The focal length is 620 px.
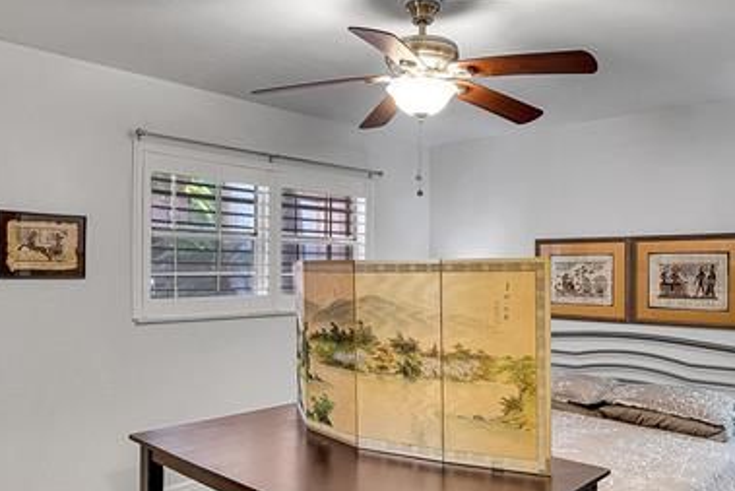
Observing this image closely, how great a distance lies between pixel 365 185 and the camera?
495 centimetres

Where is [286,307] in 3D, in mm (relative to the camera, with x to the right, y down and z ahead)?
(-575, 452, 4322)

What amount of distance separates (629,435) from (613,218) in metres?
1.64

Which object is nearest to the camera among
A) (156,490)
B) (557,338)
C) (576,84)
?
(156,490)

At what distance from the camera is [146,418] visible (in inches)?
140

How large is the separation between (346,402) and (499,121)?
9.92 feet

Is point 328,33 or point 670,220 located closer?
point 328,33

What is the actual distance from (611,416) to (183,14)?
3.23 metres

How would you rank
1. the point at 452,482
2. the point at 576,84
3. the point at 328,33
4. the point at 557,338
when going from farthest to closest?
the point at 557,338
the point at 576,84
the point at 328,33
the point at 452,482

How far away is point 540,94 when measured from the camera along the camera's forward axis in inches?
153

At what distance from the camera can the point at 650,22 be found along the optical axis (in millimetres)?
2742

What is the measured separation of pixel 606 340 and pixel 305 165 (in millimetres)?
2480

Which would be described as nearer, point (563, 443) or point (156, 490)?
point (156, 490)

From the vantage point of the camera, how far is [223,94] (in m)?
3.97

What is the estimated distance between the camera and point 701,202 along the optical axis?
4.00 metres

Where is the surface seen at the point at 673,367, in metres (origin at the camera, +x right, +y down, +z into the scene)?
(2.02, 0.82, 4.03)

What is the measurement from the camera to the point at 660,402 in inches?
141

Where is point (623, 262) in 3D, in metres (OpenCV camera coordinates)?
(1.79, 0.14, 4.30)

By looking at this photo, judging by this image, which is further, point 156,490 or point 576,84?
point 576,84

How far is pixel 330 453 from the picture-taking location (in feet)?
6.82

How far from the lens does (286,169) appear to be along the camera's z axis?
14.3 ft

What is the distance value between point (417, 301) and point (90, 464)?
2.37 meters

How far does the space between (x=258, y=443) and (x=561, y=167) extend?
3352mm
